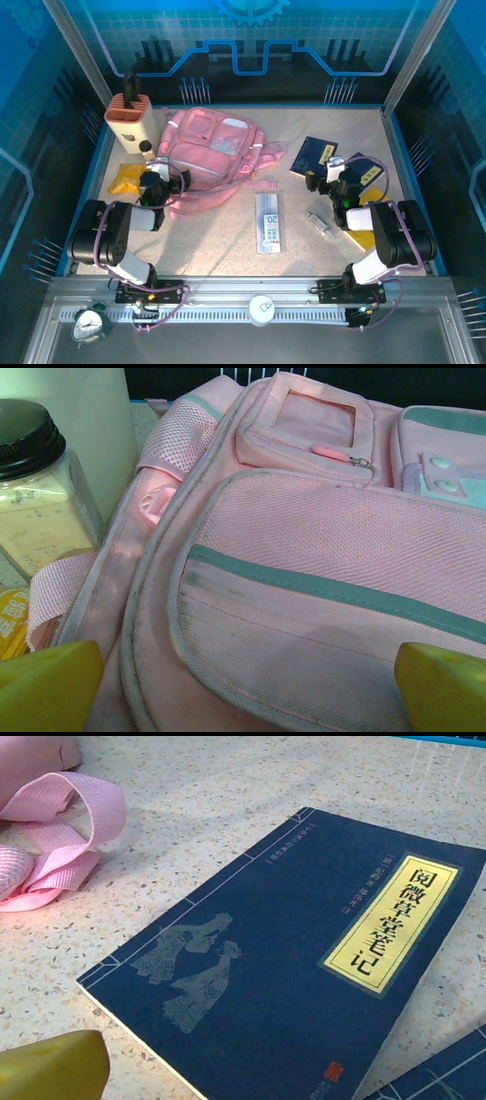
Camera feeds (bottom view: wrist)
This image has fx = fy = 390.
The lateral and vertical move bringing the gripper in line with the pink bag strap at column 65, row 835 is 15.0 cm to the left and 0.5 cm up.
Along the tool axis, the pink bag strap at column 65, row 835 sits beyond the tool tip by 17.4 cm.
